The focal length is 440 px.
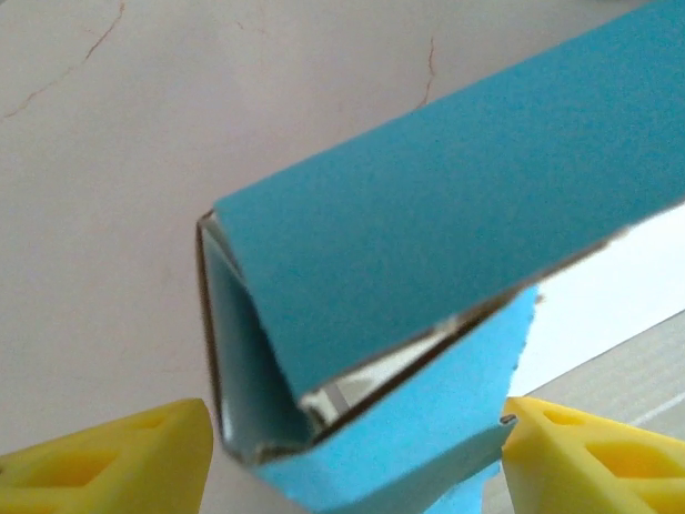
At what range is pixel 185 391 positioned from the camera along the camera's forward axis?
0.165 meters

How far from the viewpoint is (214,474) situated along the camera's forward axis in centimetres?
15.4

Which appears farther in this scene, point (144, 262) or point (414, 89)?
point (414, 89)

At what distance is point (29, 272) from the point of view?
18.5cm

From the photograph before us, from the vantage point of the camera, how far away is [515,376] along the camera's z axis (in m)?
0.161

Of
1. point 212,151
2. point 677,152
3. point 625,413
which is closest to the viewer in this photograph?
point 677,152

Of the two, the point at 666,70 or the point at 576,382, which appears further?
the point at 576,382

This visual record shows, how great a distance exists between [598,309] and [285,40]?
19.2 cm

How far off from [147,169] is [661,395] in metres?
0.229

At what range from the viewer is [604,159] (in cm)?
4.4

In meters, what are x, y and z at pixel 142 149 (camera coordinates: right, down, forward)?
(-0.093, -0.050, 0.204)

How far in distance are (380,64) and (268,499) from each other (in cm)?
19.5

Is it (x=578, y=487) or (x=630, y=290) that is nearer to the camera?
(x=578, y=487)

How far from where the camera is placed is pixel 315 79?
213 mm

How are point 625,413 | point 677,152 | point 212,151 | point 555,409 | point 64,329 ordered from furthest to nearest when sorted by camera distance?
point 212,151
point 64,329
point 625,413
point 555,409
point 677,152

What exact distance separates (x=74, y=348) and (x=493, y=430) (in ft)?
0.535

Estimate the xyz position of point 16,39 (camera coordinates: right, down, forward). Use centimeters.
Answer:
(-17.3, -11.6, 23.2)

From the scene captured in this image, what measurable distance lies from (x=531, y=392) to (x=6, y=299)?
21.3 centimetres

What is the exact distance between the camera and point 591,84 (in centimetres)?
4.9

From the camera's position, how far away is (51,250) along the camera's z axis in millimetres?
188

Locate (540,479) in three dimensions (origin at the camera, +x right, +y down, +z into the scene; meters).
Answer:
(0.034, 0.039, 0.075)

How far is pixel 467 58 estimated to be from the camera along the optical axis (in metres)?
0.214
